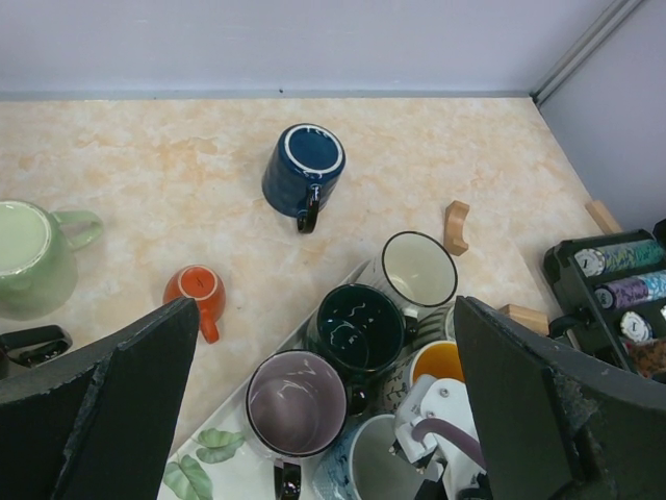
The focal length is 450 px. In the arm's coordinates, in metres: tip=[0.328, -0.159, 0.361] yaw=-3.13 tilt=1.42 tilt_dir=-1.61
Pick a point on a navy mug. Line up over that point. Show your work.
Navy mug: at (306, 164)
Spot straight below the gripper: (219, 445)
Error right in the image ≈ 0.052 m
Error up in the image ≈ 0.286 m
Image right, in the arm's axes = (cos(yaw), sin(yaw)) = (cos(-3.13), sin(-3.13)) = (-1.000, -0.012)
Image up, in the arm's axes = (-sin(yaw), cos(yaw)) = (0.012, -1.000)
Move = error right * image right + error up * image up = 0.052 * (-1.000, -0.012) + 0.286 * (0.012, -1.000) = (-0.049, -0.287) m
Target = tip + move = (0.328, -0.159) + (-0.049, -0.287) = (0.279, -0.446) m
Length of the move = sqrt((-0.049)^2 + (-0.287)^2) = 0.291 m
Lined up already (within 0.02 m)? 0.291 >= 0.02, so no
